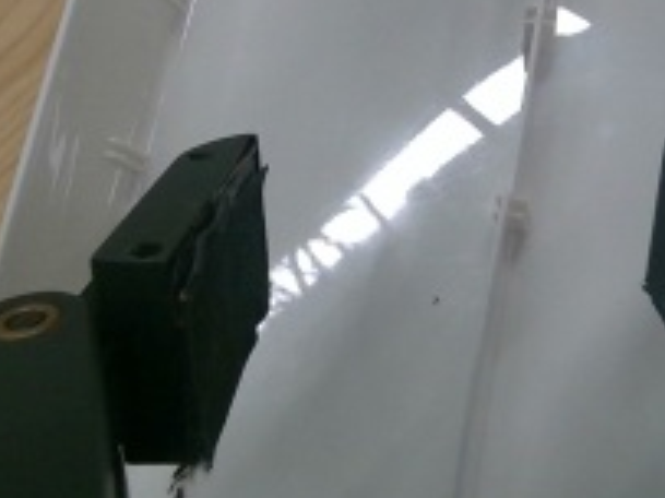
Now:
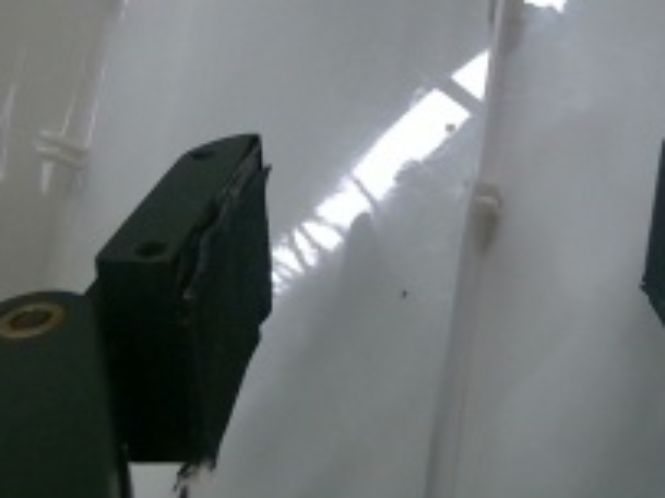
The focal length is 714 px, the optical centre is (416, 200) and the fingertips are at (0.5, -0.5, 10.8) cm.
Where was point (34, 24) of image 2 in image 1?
[110, 40]
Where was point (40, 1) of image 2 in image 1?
[116, 20]
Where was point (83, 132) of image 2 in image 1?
[145, 140]
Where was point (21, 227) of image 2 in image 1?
[89, 230]
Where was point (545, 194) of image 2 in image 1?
[571, 212]
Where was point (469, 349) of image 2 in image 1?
[494, 355]
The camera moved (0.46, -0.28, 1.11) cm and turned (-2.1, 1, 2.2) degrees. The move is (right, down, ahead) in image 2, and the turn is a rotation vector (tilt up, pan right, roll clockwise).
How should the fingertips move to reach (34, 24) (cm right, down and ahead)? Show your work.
Same point in image 1: (110, 40)
Lens distortion: small
Corrected for the turn = (110, 40) rotated by (2.1, -1, -2.2) degrees = (86, 23)
Disparity in x = 86 − 34 = 52 px
Pixels from centre = 86 − 416 = -330 px
Depth = (focal length × move right − pixels from centre × move ahead) / disparity = (714 × 0.46 − (-330) × 1.11) / 52 = (328.44 − (-366.3)) / 52 = 694.74 / 52 = 13.4 cm
Right of the camera = (x − centre x) × depth / focal length = (34 − 416) × 13.4 / 714 = -7.2 cm
Down from the camera = (y − centre y) × depth / focal length = (24 − 200) × 13.4 / 714 = -3.3 cm
From the fingertips = (right, down, depth) − fingertips = (-7.2, -3.3, 13.4) − (0.5, -0.5, 10.8) = (-7.7, -2.8, 2.6) cm
Is that point where the fingertips would close? no
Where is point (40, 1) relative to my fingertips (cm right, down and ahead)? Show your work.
Same point in image 1: (116, 20)
Lens distortion: small
Corrected for the turn = (116, 20) rotated by (2.1, -1, -2.2) degrees = (91, 3)
Disparity in x = 91 − 40 = 51 px
Pixels from centre = 91 − 416 = -325 px
Depth = (focal length × move right − pixels from centre × move ahead) / disparity = (714 × 0.46 − (-325) × 1.11) / 51 = (328.44 − (-360.75)) / 51 = 689.19 / 51 = 13.5 cm
Right of the camera = (x − centre x) × depth / focal length = (40 − 416) × 13.5 / 714 = -7.1 cm
Down from the camera = (y − centre y) × depth / focal length = (1 − 200) × 13.5 / 714 = -3.8 cm
From the fingertips = (right, down, depth) − fingertips = (-7.1, -3.8, 13.5) − (0.5, -0.5, 10.8) = (-7.6, -3.3, 2.7) cm
Is that point where the fingertips would close? no
